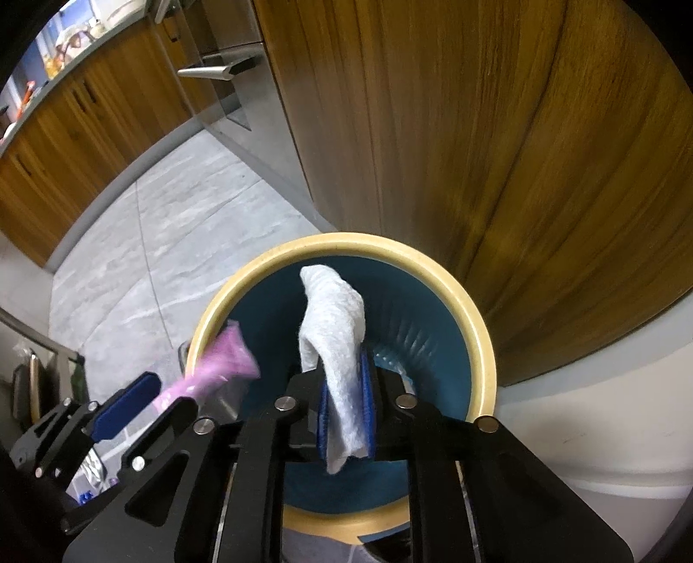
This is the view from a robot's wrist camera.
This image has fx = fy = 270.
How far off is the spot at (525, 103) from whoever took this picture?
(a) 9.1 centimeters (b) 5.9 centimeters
a
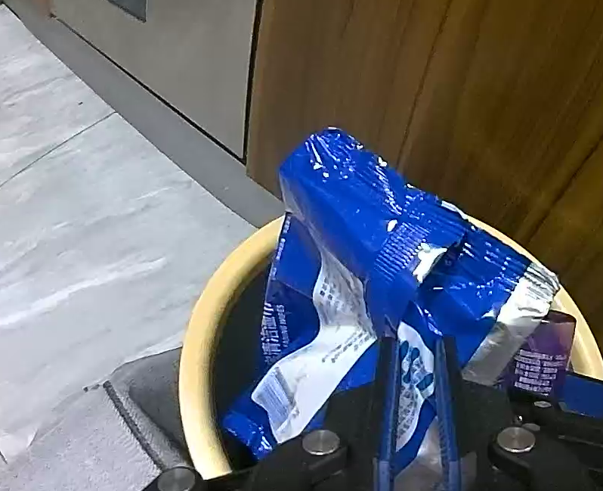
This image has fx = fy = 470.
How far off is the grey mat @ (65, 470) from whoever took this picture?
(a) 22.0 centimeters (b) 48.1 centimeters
a
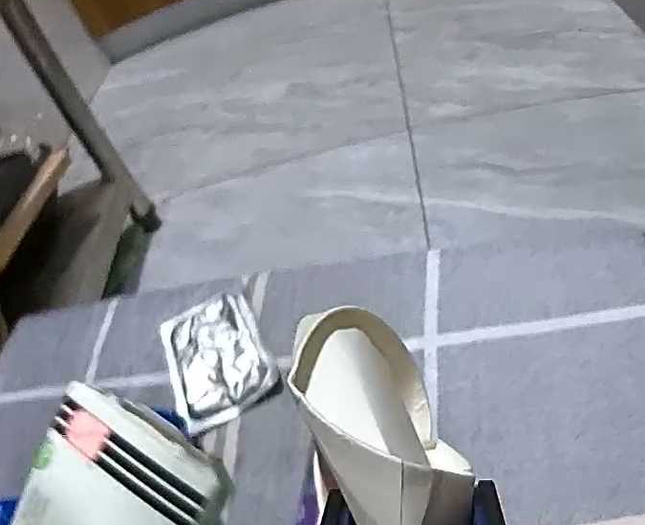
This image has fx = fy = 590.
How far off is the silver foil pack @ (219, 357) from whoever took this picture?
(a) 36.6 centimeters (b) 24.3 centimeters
a
